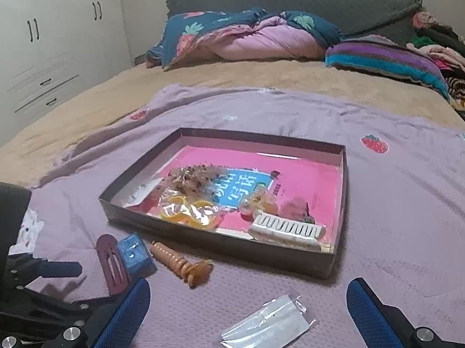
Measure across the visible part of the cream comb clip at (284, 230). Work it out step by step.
Real span ≈ 7.1 cm
Endpoints: (251, 223), (320, 239)
Apparent span = √((320 − 251)² + (239 − 223)²) = 71 px
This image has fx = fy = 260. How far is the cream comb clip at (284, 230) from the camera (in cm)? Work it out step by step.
Distance from the camera = focal length × real span ÷ apparent span = 260 × 7.1 ÷ 71 = 26.0 cm
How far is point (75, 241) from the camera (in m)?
0.299
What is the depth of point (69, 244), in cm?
29.5
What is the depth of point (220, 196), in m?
0.351
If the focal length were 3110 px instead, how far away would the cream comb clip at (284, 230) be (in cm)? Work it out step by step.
Distance from the camera = focal length × real span ÷ apparent span = 3110 × 7.1 ÷ 71 = 311.0 cm
